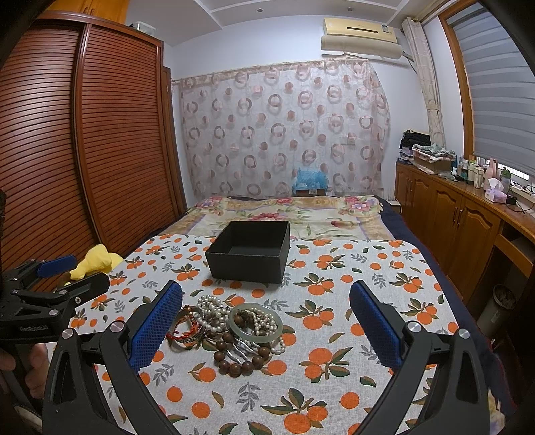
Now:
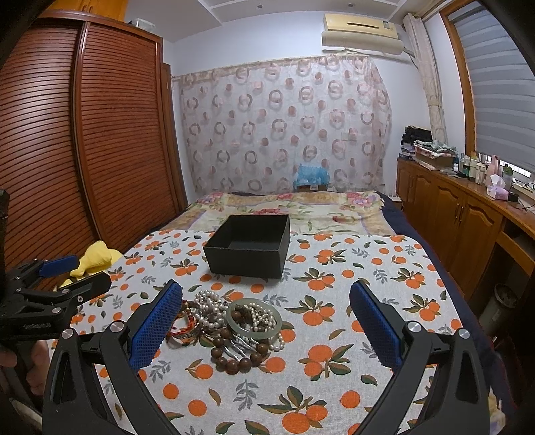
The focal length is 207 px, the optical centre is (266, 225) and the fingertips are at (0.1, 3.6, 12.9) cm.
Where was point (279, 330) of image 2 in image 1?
[280, 333]
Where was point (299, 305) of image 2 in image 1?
[299, 309]
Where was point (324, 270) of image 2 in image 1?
[323, 275]
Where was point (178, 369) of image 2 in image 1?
[181, 372]
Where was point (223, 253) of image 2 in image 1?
[224, 258]
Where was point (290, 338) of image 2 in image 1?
[291, 342]
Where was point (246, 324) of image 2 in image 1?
[248, 328]
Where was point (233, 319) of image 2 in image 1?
[235, 323]
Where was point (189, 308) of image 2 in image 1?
[191, 313]
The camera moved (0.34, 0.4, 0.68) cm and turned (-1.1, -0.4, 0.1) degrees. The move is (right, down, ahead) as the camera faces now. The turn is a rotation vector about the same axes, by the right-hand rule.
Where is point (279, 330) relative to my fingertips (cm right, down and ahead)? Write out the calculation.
Same point in image 1: (280, 333)
Lens distortion: too large to triangulate
Estimated depth ~ 22.6 cm
Right of the camera ~ 1.5 cm
Down from the camera ~ 12.6 cm
Offset = (right, down, depth) - fingertips = (1.5, 12.6, 22.6) - (0.1, 3.6, 12.9) = (1.4, 9.0, 9.7) cm
Would closing now pinch that exact spot? no
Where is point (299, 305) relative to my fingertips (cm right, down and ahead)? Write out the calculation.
Same point in image 1: (299, 309)
Lens distortion: small
With the camera's turn undone = (299, 309) rotated by (1.1, 0.4, -0.1) degrees = (300, 304)
Disparity in x = 300 - 299 = 1 px, too small to triangulate
Estimated depth ~ 27.2 cm
Right of the camera ~ 4.6 cm
Down from the camera ~ 11.1 cm
Offset = (right, down, depth) - fingertips = (4.6, 11.1, 27.2) - (0.1, 3.6, 12.9) = (4.5, 7.5, 14.3) cm
Would closing now pinch that exact spot? no
